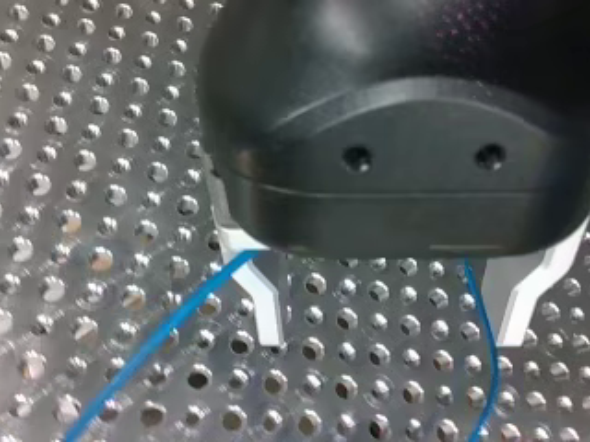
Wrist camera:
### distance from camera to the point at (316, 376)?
approximately 0.223 m

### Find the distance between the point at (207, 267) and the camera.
approximately 0.228 m

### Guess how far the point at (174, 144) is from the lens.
approximately 0.243 m

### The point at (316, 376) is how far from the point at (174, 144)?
approximately 0.114 m

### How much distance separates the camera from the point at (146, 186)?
approximately 0.234 m

